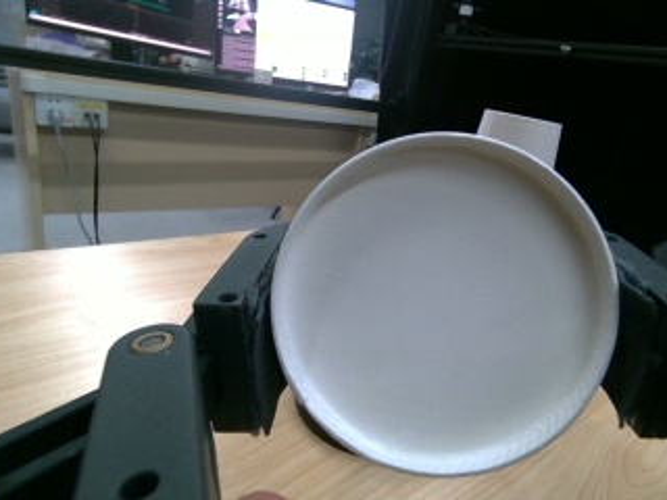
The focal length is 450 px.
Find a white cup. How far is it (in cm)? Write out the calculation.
Location: (532, 134)
Edges: (480, 127), (557, 146)
Apparent size = √((557 - 480)² + (146 - 127)²) = 79 px
Real size ≈ 5.3 cm
Distance = focal length · real size / apparent size = 450 · 5.3 / 79 = 30.2 cm
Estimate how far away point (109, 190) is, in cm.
143.1
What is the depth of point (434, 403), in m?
0.08
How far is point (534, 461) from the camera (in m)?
0.28
